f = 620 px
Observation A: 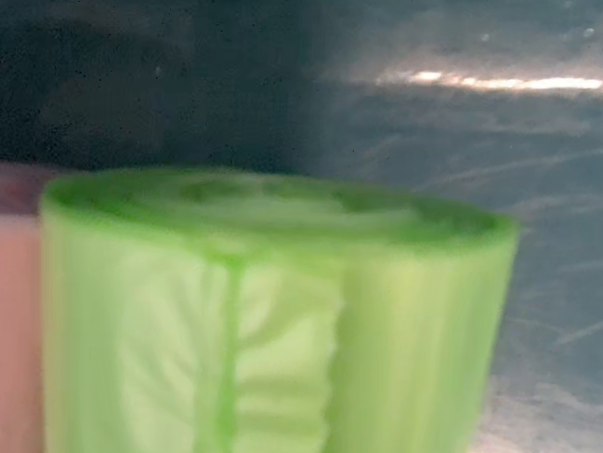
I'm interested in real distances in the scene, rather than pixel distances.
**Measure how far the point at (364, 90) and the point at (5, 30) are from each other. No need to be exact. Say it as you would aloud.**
Fifty-six millimetres

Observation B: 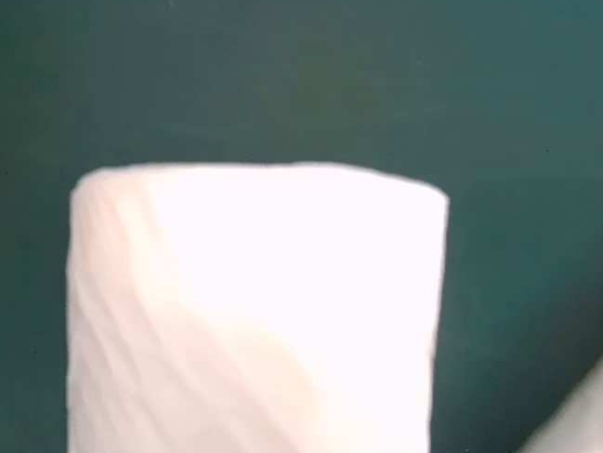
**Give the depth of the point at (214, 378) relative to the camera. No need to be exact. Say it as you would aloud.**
Sixty millimetres

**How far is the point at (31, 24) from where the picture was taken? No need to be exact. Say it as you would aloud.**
One hundred ninety-six millimetres

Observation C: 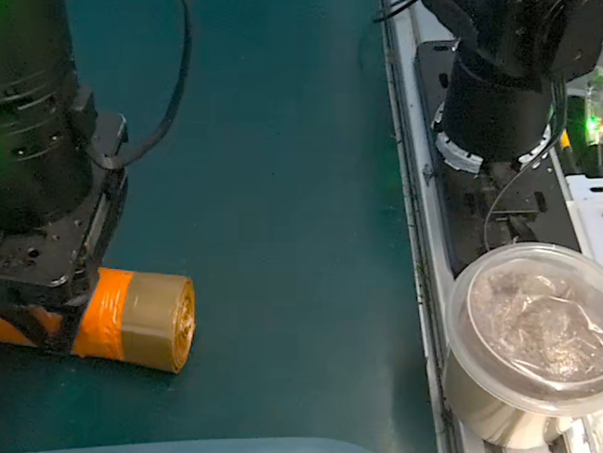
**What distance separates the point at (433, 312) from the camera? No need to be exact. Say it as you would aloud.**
Three hundred fifty-nine millimetres

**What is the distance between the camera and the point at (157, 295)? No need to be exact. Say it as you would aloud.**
Three hundred seven millimetres

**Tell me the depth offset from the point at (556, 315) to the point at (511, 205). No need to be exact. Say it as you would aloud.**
Ninety-four millimetres

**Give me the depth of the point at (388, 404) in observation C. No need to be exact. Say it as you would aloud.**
Three hundred twenty millimetres

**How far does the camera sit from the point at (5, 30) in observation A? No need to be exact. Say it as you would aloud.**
Ninety-three millimetres

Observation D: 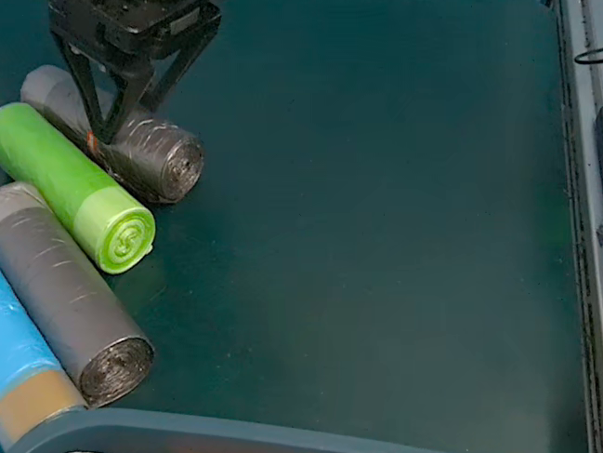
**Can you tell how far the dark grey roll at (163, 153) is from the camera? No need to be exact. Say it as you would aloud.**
Three hundred ninety-six millimetres

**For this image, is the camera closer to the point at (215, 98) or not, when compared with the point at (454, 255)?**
No

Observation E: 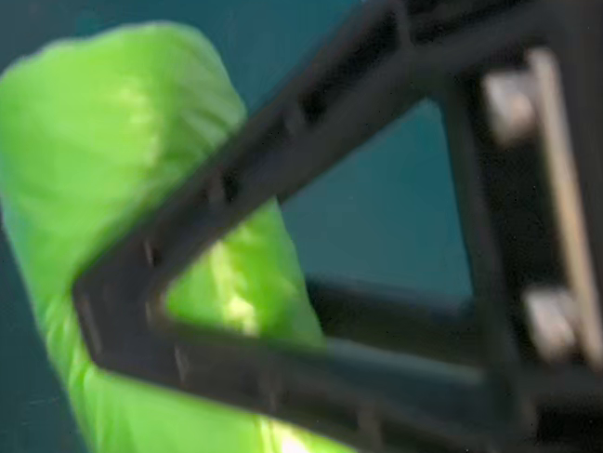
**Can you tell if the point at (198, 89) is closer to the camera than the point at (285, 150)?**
No

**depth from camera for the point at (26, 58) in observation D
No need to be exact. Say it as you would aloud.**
Five hundred twenty-three millimetres

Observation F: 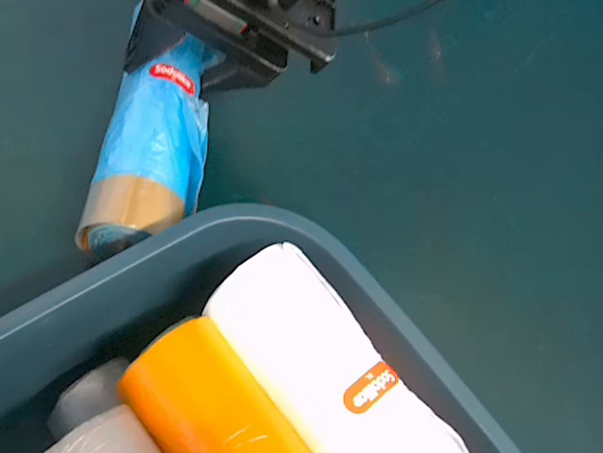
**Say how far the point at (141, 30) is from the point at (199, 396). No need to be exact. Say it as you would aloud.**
One hundred seventy-seven millimetres

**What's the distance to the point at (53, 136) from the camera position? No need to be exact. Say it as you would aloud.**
Three hundred thirty-one millimetres

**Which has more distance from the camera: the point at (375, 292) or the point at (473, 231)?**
The point at (473, 231)

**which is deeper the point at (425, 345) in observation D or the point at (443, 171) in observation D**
The point at (443, 171) in observation D

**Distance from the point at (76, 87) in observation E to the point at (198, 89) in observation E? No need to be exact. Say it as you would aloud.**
Twenty-two millimetres

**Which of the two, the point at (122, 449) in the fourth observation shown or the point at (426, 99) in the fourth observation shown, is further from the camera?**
The point at (426, 99) in the fourth observation shown

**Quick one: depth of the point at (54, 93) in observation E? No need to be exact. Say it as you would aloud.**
One hundred five millimetres

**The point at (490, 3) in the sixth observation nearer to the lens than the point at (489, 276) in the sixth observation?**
No

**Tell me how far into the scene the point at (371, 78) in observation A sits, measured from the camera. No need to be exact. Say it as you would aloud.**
Ninety-eight millimetres

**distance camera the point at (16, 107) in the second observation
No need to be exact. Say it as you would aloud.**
One hundred ninety-two millimetres

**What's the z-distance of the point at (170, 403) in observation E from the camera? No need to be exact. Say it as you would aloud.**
Ninety-eight millimetres

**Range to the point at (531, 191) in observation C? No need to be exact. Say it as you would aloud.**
Three hundred eighty-six millimetres

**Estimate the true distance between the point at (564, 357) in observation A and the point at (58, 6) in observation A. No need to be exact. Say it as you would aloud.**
Ninety-nine millimetres

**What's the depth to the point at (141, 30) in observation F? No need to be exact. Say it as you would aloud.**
Three hundred three millimetres

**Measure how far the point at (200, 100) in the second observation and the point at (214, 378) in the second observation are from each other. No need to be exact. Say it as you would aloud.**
One hundred fifty-six millimetres

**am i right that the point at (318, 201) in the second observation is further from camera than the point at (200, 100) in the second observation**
No

